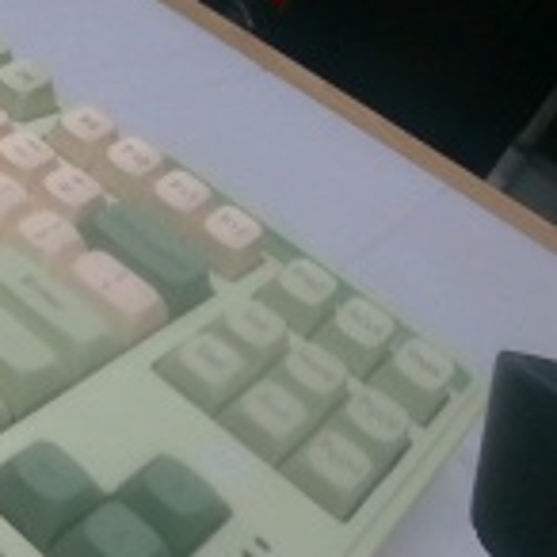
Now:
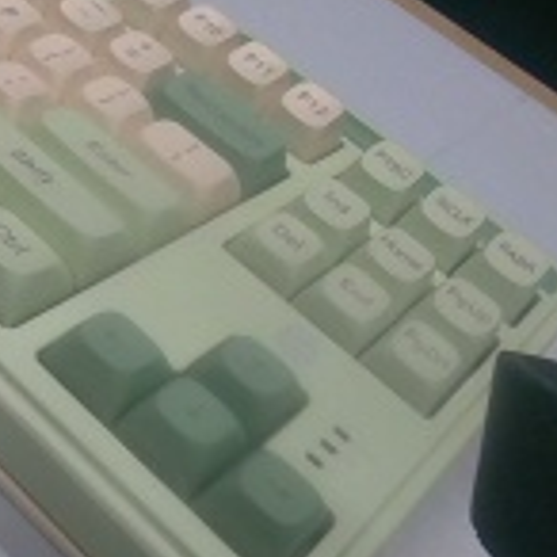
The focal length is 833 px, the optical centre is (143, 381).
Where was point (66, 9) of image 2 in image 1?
[4, 149]
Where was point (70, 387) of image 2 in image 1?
[7, 516]
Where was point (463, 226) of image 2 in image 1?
[374, 336]
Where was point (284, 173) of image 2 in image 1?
[208, 293]
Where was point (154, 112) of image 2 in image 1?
[85, 243]
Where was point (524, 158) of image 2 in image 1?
[446, 249]
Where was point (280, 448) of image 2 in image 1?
out of view
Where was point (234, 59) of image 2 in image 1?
[161, 186]
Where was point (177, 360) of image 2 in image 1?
[106, 483]
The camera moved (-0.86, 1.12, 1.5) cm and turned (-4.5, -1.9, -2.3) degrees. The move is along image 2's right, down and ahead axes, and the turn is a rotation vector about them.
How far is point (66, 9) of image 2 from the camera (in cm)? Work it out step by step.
In image 1: (4, 149)
Lens distortion: small
Without the rotation = (4, 149) rotated by (4.5, 1.9, 2.3) degrees = (40, 73)
Parallax in y = 73 - 9 = 64 px
Pixels from centre = 73 - 381 = -308 px
Depth = (focal length * move down - pixels from centre * move ahead) / parallax = (833 * 1.12 - (-308) * 1.5) / 64 = (932.96 - (-462)) / 64 = 1394.96 / 64 = 21.8 cm
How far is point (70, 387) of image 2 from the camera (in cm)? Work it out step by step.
In image 1: (7, 516)
Lens distortion: small
Without the rotation = (7, 516) rotated by (4.5, 1.9, 2.3) degrees = (32, 444)
Parallax in y = 444 - 387 = 57 px
Pixels from centre = 444 - 381 = 63 px
Depth = (focal length * move down - pixels from centre * move ahead) / parallax = (833 * 1.12 - 63 * 1.5) / 57 = (932.96 - 94.5) / 57 = 838.46 / 57 = 14.7 cm
